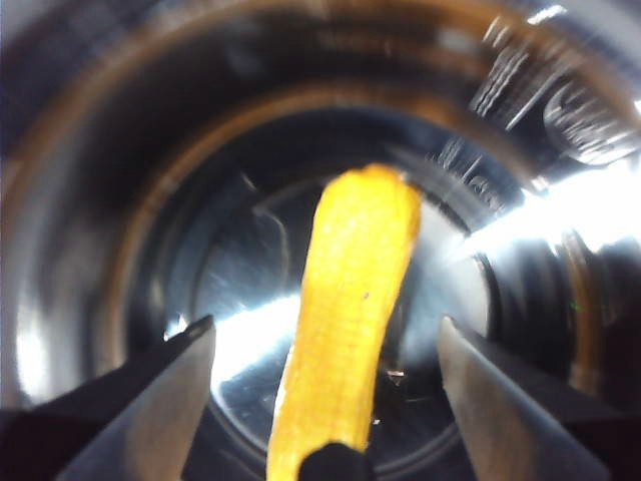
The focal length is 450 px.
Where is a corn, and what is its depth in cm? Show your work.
Pixel: (350, 320)
Edges: (320, 446), (379, 164)
Size in the image = √((379 − 320)² + (446 − 164)²) = 288 px
Real size ≈ 9.8 cm
Distance from the camera = focal length × real size ÷ size in the image = 450 × 9.8 ÷ 288 = 15.3 cm
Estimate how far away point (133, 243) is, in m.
0.172
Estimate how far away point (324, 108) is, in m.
0.175
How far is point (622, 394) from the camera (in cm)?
15.0
